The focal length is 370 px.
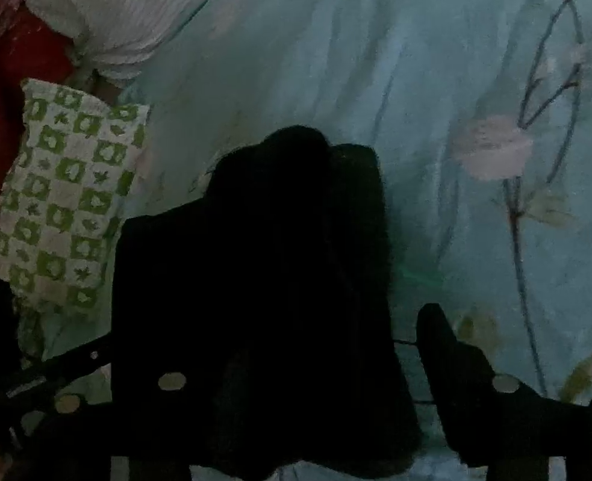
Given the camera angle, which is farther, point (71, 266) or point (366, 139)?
point (71, 266)

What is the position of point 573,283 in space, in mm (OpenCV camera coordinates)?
(90, 16, 96)

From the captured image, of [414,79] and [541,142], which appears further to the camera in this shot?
[414,79]

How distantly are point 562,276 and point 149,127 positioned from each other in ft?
1.632

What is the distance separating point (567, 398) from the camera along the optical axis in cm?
8.9

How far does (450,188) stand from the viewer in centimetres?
13.9

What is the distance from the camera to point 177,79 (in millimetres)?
403

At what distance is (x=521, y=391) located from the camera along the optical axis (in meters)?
0.070

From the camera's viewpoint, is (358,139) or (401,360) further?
(358,139)

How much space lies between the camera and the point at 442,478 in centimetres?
11.6

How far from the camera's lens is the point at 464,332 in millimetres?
123

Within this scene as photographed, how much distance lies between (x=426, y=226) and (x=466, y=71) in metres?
0.072

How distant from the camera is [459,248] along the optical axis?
0.433 feet

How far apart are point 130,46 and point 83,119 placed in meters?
0.138

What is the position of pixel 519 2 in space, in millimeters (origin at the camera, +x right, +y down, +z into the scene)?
(96, -105, 117)

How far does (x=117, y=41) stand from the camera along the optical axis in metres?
0.473

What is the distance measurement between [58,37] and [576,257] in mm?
673

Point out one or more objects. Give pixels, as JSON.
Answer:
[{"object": "pants", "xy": [280, 301]}]
